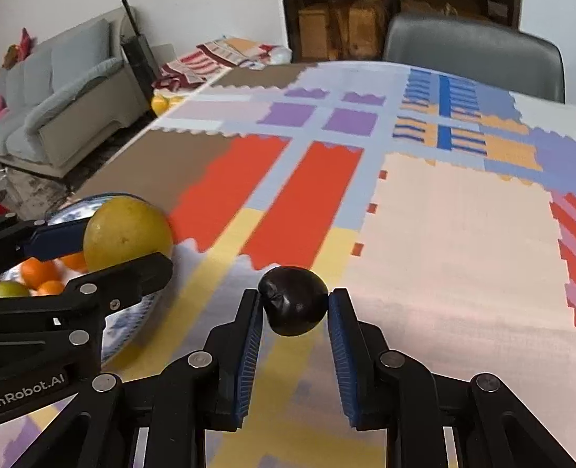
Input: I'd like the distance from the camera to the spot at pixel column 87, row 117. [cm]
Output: 152.3 centimetres
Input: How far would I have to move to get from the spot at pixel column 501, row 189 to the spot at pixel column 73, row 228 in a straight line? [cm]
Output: 35.5 centimetres
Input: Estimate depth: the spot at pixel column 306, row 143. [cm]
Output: 35.8 centimetres
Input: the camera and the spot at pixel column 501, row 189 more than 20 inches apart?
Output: No
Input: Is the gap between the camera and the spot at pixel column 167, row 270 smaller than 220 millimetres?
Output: Yes
